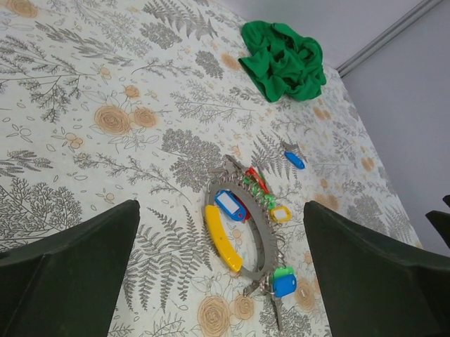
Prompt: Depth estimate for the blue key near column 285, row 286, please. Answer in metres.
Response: The blue key near column 285, row 286 sits 0.330 m from the camera.

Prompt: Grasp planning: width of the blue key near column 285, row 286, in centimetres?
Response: For the blue key near column 285, row 286, the width is 2.1 cm.

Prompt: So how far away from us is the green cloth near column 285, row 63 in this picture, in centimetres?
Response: The z-distance from the camera to the green cloth near column 285, row 63 is 54.7 cm.

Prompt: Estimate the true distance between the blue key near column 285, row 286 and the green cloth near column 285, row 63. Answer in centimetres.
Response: Between the blue key near column 285, row 286 and the green cloth near column 285, row 63, the distance is 42.0 cm.

